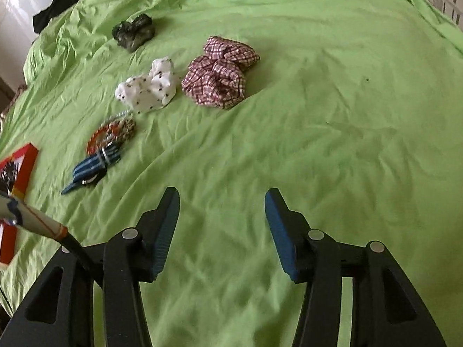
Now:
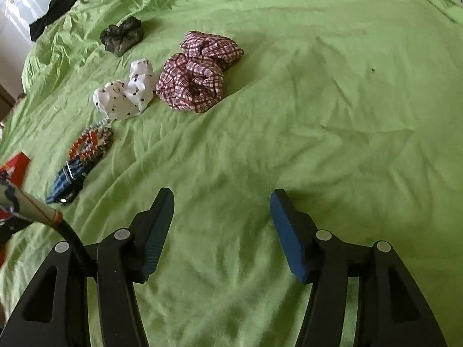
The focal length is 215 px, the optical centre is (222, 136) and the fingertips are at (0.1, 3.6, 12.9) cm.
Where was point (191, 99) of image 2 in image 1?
[220, 97]
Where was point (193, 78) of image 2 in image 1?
[219, 79]
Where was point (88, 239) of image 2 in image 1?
[119, 222]
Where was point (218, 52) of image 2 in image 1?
[239, 57]
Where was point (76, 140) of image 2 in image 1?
[95, 130]
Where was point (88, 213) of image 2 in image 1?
[118, 197]
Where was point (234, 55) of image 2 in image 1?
[252, 60]
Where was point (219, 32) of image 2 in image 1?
[233, 36]
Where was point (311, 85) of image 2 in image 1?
[317, 90]
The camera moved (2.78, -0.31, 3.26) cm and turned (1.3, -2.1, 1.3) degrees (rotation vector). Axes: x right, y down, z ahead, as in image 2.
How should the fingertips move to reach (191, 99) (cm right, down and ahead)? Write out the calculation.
In image 1: (220, 97)
Lens distortion: small
Corrected for the turn = (220, 97) rotated by (-1.3, 2.1, -1.3) degrees = (227, 102)
Shift in x = 227 − 191 = 36 px
Pixels from centre = 227 − 222 = 5 px
Depth = (focal length × move right − pixels from centre × move ahead) ÷ shift = (215 × 2.78 − 5 × 3.26) ÷ 36 = (597.7 − 16.3) ÷ 36 = 581.4 ÷ 36 = 16.1 cm
Right of the camera = (x − centre x) × depth ÷ focal length = (191 − 222) × 16.1 ÷ 215 = -2.3 cm
Down from the camera = (y − centre y) × depth ÷ focal length = (99 − 136) × 16.1 ÷ 215 = -2.8 cm
From the fingertips = (right, down, depth) − fingertips = (-2.3, -2.8, 16.1) − (0.1, 3.6, 12.9) = (-2.4, -6.4, 3.2) cm
Between the fingers? no
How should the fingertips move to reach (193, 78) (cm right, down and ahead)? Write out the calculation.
In image 1: (219, 79)
Lens distortion: small
Corrected for the turn = (219, 79) rotated by (-1.3, 2.1, -1.3) degrees = (226, 84)
Shift in x = 226 − 193 = 33 px
Pixels from centre = 226 − 222 = 4 px
Depth = (focal length × move right − pixels from centre × move ahead) ÷ shift = (215 × 2.78 − 4 × 3.26) ÷ 33 = (597.7 − 13.04) ÷ 33 = 584.66 ÷ 33 = 17.7 cm
Right of the camera ≈ -2.5 cm
Down from the camera ≈ -4.9 cm
From the fingertips = (right, down, depth) − fingertips = (-2.5, -4.9, 17.7) − (0.1, 3.6, 12.9) = (-2.6, -8.5, 4.8) cm
Between the fingers? no
